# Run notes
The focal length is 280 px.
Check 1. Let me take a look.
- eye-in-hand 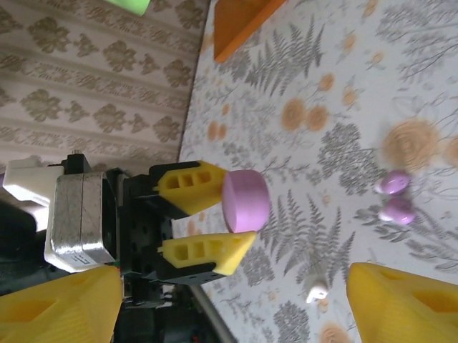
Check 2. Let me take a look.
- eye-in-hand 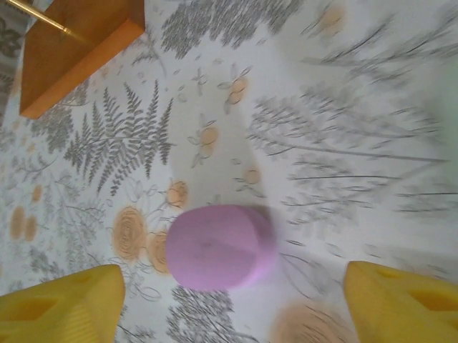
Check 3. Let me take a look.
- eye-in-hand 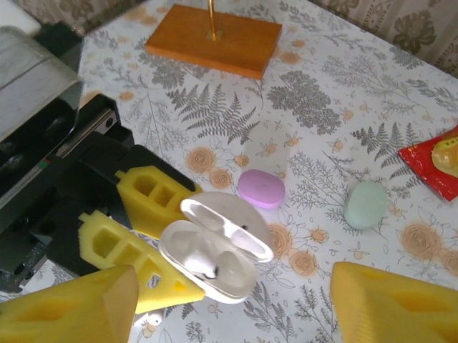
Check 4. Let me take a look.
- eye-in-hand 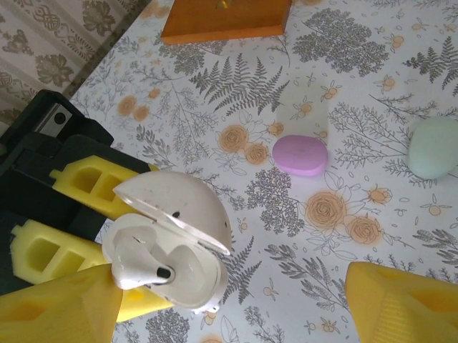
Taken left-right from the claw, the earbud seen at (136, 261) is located 3.4 cm left.
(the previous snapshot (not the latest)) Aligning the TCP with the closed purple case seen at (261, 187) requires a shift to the right.
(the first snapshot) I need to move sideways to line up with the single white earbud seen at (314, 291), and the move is 8.3 cm right.
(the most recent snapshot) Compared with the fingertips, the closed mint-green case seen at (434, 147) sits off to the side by 18.7 cm right.
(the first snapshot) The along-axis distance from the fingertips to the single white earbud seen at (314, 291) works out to 12.9 cm.
